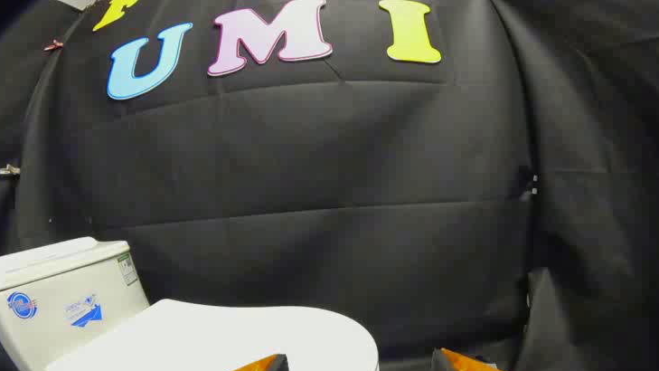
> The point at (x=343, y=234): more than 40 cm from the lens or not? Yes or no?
yes
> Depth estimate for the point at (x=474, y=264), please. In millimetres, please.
The depth is 728 mm.
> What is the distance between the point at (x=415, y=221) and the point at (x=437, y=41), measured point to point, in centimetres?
I get 63.4 cm.
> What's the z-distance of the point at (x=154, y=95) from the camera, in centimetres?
That's 75.9 cm.
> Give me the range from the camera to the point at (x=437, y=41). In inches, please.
30.3 in, roughly.
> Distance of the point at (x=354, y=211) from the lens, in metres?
The depth is 0.735 m.
